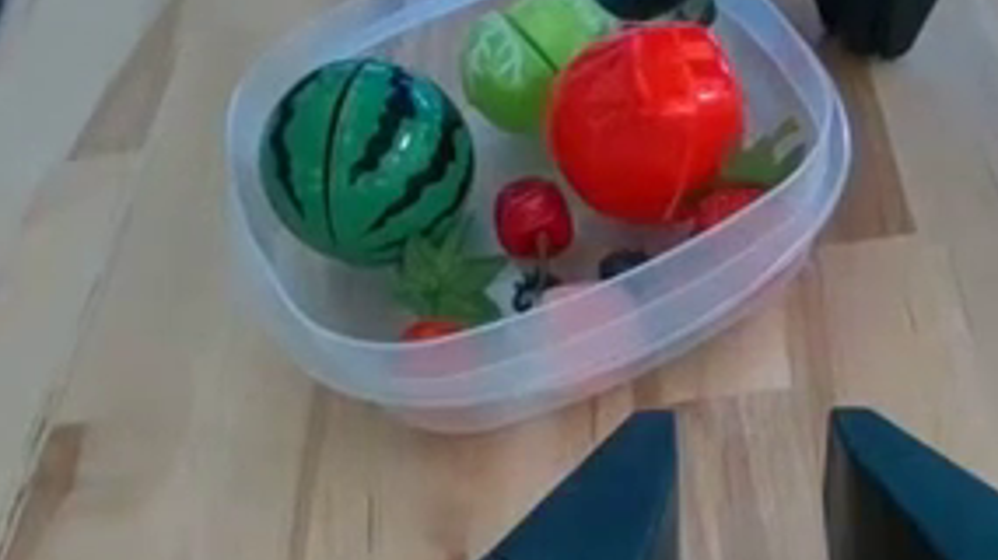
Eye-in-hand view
Which direction, right or left, would a robot push the striped melon to get it to the red apple near column 646, row 120?
A. left
B. right
Answer: B.
Can you confirm whether the red apple near column 646, row 120 is narrower than 0.078 m?
A. No
B. Yes
Answer: B.
Which horizontal direction does the striped melon take toward the green apple near column 537, row 57 in this image, right or left?
A. left
B. right
Answer: B.
Does the striped melon measure less than 0.03 m in width?
A. Yes
B. No
Answer: B.
Picture-wise, does getting the striped melon to the green apple near column 537, row 57 require moving it down or up?
A. up
B. down
Answer: A.
